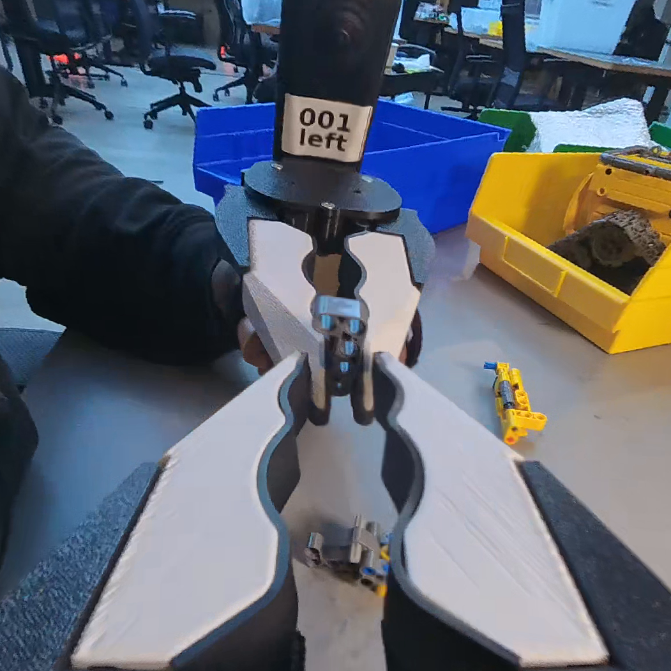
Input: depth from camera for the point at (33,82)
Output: Roughly 420.9 centimetres.
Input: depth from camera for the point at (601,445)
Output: Roughly 30.7 centimetres.
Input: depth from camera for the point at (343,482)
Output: Roughly 26.5 centimetres.
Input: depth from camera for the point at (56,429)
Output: Roughly 28.6 centimetres.
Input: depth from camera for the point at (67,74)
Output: Roughly 516.0 centimetres.
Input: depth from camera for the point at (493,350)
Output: Roughly 39.7 centimetres.
